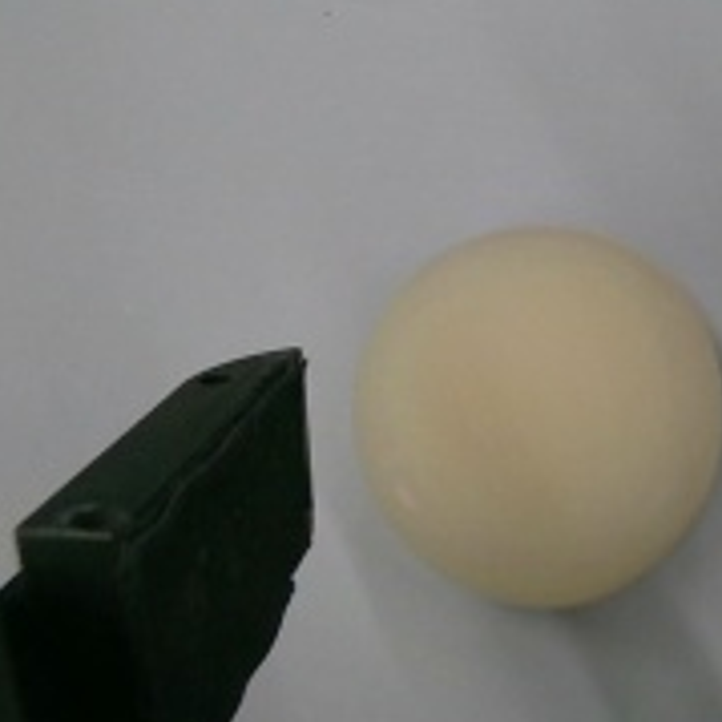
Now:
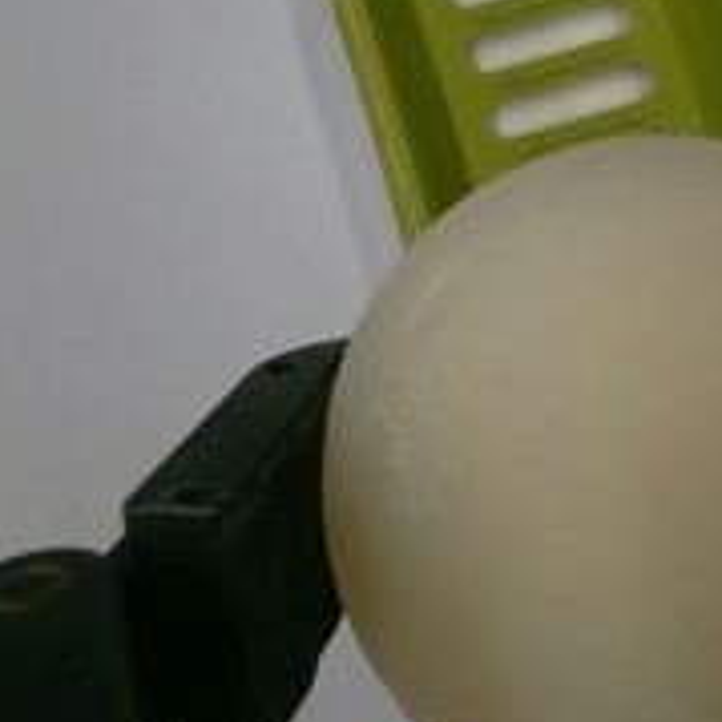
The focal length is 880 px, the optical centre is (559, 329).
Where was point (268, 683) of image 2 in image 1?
on the gripper
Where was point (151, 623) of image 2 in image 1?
on the gripper
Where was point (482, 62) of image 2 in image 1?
out of view
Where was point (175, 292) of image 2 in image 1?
out of view
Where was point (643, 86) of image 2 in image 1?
out of view
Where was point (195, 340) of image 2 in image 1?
out of view
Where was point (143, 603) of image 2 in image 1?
on the gripper
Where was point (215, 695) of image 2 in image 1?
on the gripper
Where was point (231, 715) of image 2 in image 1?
on the gripper
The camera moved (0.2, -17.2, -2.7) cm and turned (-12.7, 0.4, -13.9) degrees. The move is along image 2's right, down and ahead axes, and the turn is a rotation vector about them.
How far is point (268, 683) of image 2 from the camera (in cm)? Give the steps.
Same point in image 1: it moves with the camera, so can't triangulate
Estimated depth ≈ 7.1 cm
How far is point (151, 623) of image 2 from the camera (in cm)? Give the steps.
Same point in image 1: it moves with the camera, so can't triangulate
Estimated depth ≈ 6.7 cm
